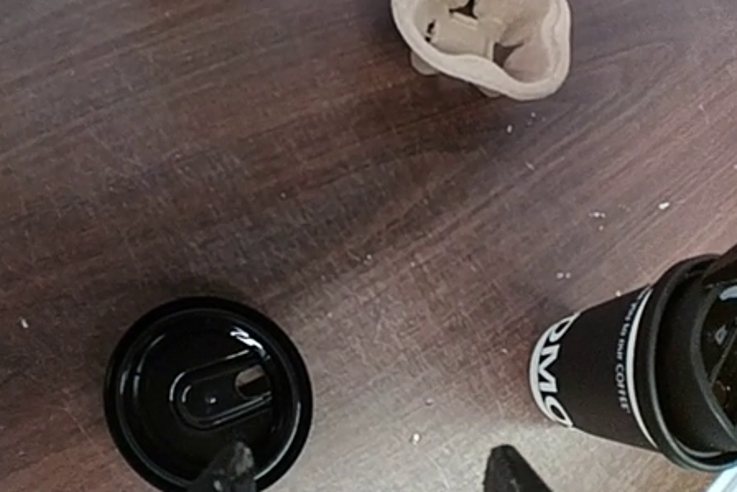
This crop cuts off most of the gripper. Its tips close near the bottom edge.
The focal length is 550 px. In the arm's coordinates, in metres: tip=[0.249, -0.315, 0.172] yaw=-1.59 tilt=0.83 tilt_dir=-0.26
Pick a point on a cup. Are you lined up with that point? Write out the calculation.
Cup: pixel (673, 367)
Spot straight below the gripper: (289, 425)
Error right in the picture ≈ 0.123 m
Error up in the picture ≈ 0.017 m
Picture right, in the arm's axes = (cos(yaw), sin(yaw)) = (cos(-1.59), sin(-1.59)) = (-0.019, -1.000)
Picture up, in the arm's axes = (-sin(yaw), cos(yaw)) = (1.000, -0.019)
Move = error right × picture right + error up × picture up = 0.123 × (-0.019, -1.000) + 0.017 × (1.000, -0.019) = (0.015, -0.123) m
Goal = tip + move = (0.249, -0.315) + (0.015, -0.123) = (0.264, -0.438) m
Length of the move = √(0.015² + (-0.123)²) = 0.124 m
Lined up (within 0.02 m)? 0.124 ≥ 0.02, so no
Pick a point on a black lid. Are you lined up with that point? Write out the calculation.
Black lid: pixel (206, 375)
Spot straight below the gripper: (289, 425)
Error right in the picture ≈ -0.036 m
Error up in the picture ≈ 0.019 m
Picture right, in the arm's axes = (cos(yaw), sin(yaw)) = (cos(-1.59), sin(-1.59)) = (-0.019, -1.000)
Picture up, in the arm's axes = (-sin(yaw), cos(yaw)) = (1.000, -0.019)
Move = error right × picture right + error up × picture up = -0.036 × (-0.019, -1.000) + 0.019 × (1.000, -0.019) = (0.020, 0.036) m
Goal = tip + move = (0.249, -0.315) + (0.020, 0.036) = (0.269, -0.279) m
Length of the move = √(0.020² + 0.036²) = 0.041 m
Lined up (within 0.02 m)? 0.041 ≥ 0.02, so no
